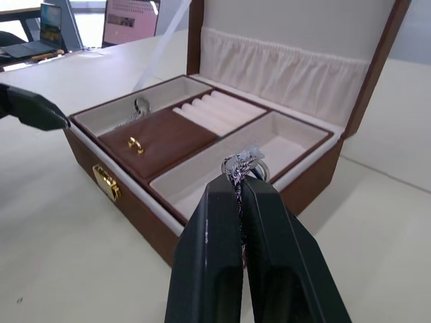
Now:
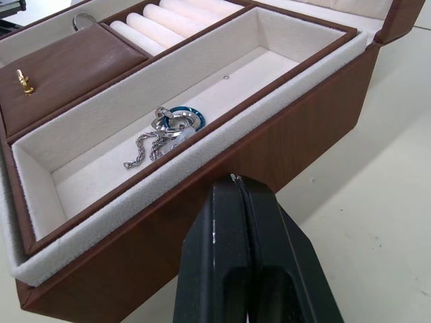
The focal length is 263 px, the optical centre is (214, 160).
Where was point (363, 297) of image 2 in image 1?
out of view
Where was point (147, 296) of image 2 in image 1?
out of view
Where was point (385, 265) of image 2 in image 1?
out of view
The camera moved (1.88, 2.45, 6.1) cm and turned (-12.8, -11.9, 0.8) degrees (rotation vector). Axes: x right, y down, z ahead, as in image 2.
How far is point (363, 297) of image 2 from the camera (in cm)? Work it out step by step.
In image 1: out of view, so can't triangulate
Depth ≈ 9.8 cm
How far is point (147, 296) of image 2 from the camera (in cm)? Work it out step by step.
In image 1: out of view, so can't triangulate
Depth ≈ 10.7 cm
